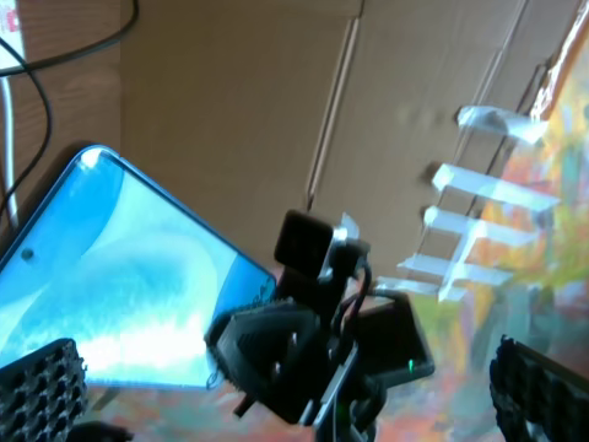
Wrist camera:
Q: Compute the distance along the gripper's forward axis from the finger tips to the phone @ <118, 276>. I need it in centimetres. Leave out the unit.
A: 4.9
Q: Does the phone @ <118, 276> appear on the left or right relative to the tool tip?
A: left
